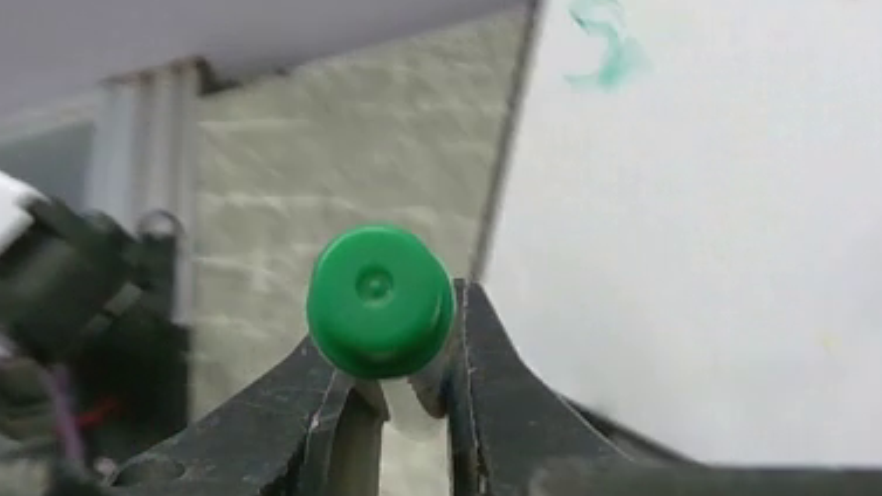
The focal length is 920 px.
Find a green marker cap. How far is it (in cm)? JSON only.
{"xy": [380, 307], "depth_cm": 9.3}
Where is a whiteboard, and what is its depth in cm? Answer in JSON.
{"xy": [838, 197], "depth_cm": 43.1}
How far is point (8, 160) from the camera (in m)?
0.801
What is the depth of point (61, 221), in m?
0.529
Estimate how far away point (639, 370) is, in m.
0.504
